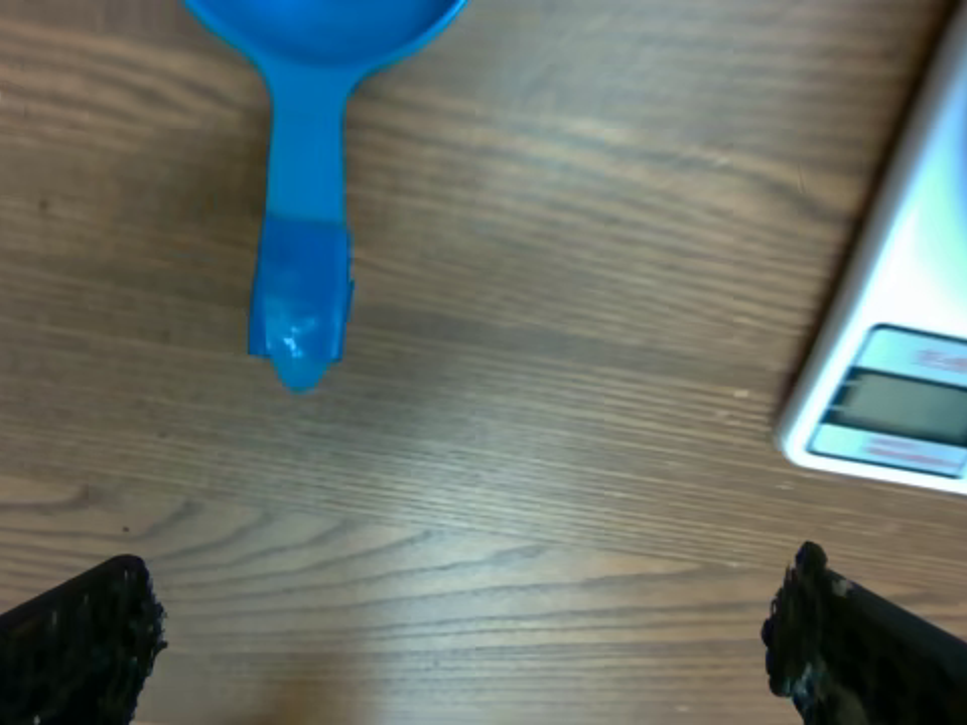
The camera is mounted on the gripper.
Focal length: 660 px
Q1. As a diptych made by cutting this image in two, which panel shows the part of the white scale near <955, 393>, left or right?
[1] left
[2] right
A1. [2]

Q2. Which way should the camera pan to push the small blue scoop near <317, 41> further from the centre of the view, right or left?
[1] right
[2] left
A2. [1]

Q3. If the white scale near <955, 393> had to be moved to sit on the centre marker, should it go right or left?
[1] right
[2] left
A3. [2]

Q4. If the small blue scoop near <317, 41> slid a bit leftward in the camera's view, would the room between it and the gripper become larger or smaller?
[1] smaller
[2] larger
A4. [2]

